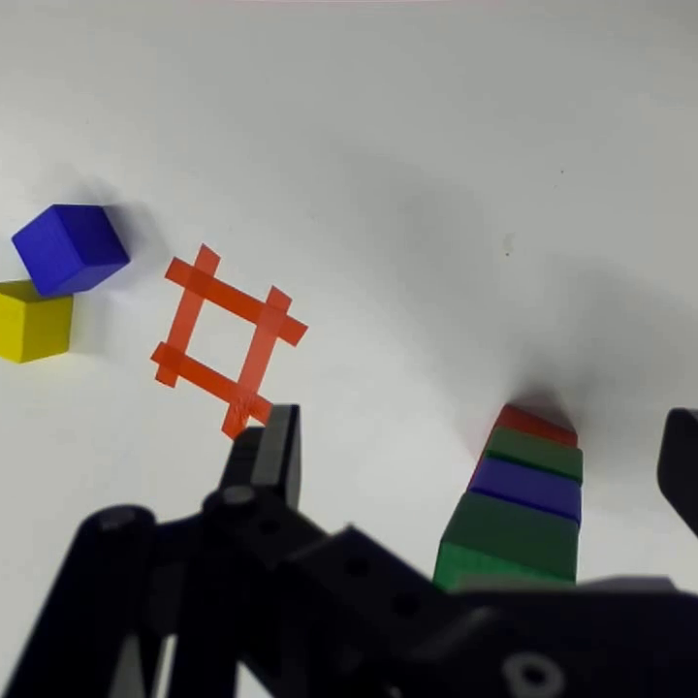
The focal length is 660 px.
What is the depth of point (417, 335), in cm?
44.8
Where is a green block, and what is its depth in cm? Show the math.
Pixel: (516, 447)
Edge pixels: (489, 440), (582, 466)
Size in pixels = √((582 − 489)² + (466 − 440)²) = 97 px
Actual size ≈ 5.0 cm
Distance from the camera = focal length × actual size ÷ size in pixels = 660 × 5.0 ÷ 97 = 34.0 cm
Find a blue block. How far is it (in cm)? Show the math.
Pixel: (68, 243)
Edge pixels: (28, 270), (111, 225)
Size in pixels = √((111 − 28)² + (270 − 225)²) = 94 px
Actual size ≈ 6.7 cm
Distance from the camera = focal length × actual size ÷ size in pixels = 660 × 6.7 ÷ 94 = 47.0 cm
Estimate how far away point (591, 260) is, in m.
0.403
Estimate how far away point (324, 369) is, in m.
0.475
